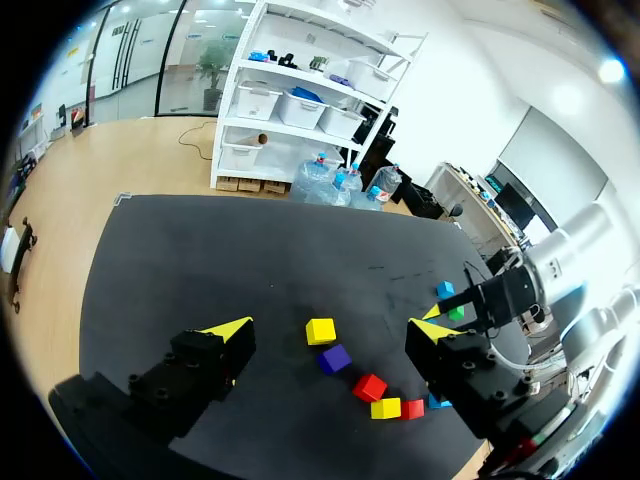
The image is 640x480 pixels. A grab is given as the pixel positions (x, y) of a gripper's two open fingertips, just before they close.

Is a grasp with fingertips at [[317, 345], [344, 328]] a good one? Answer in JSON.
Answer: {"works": false, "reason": "slips"}

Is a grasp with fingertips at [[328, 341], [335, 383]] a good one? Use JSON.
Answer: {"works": false, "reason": "blocked"}

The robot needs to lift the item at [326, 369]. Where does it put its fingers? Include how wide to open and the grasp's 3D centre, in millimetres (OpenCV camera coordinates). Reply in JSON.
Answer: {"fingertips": [[309, 374], [349, 350]], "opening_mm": 72, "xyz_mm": [2, 159, 254]}

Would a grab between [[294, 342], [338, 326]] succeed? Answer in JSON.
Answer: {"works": true}

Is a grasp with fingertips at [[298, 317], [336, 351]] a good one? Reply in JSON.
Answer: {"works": false, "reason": "blocked"}

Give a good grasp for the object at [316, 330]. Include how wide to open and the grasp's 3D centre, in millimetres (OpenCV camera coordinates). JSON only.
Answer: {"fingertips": [[294, 350], [338, 320]], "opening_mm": 85, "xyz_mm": [-17, 126, 275]}

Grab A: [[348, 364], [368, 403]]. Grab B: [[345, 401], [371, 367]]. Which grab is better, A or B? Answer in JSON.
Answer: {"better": "B", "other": "blocked"}

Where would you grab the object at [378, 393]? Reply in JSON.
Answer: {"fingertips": [[352, 409], [379, 372]]}

